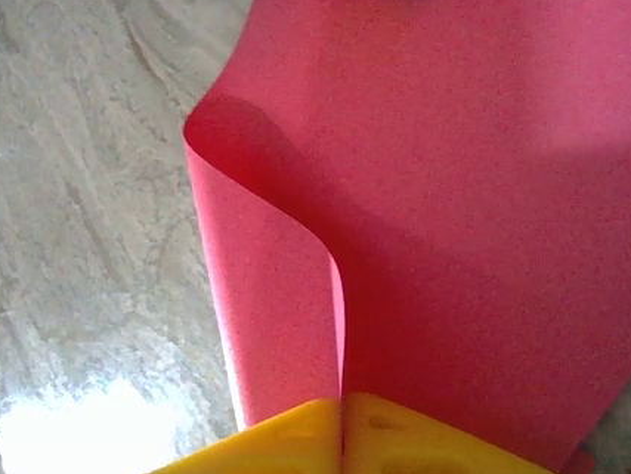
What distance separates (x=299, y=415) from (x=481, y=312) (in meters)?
0.030

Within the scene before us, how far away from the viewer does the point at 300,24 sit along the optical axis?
104mm

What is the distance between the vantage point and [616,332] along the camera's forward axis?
73 mm

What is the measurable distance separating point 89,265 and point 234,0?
9.8 cm

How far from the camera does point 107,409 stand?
0.591ft

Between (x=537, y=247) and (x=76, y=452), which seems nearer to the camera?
(x=537, y=247)

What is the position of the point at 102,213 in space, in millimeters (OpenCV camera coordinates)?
(-62, -7, 171)

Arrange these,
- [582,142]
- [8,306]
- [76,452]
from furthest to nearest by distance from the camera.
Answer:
1. [8,306]
2. [76,452]
3. [582,142]

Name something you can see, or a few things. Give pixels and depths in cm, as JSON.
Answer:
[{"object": "paper", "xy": [571, 177], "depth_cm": 7.4}]

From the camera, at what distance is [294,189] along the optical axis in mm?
109

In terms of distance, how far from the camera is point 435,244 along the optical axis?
8.9cm

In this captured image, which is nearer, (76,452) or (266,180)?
(266,180)

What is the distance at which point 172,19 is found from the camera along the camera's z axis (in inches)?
5.45

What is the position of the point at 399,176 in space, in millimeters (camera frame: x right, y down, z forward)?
(14, -10, 92)

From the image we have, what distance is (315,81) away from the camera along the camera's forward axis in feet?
0.335

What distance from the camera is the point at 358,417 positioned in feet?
0.274

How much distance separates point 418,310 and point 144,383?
99mm

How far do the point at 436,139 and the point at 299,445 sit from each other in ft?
0.157
